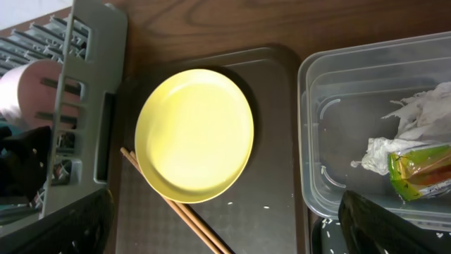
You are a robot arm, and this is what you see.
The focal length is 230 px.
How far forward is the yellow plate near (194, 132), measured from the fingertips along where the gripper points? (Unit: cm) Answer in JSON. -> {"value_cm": 23}
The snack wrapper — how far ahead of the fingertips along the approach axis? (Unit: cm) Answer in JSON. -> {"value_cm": 11}
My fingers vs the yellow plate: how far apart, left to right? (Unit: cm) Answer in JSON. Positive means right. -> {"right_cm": -4}
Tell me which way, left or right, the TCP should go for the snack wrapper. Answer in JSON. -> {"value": "right"}
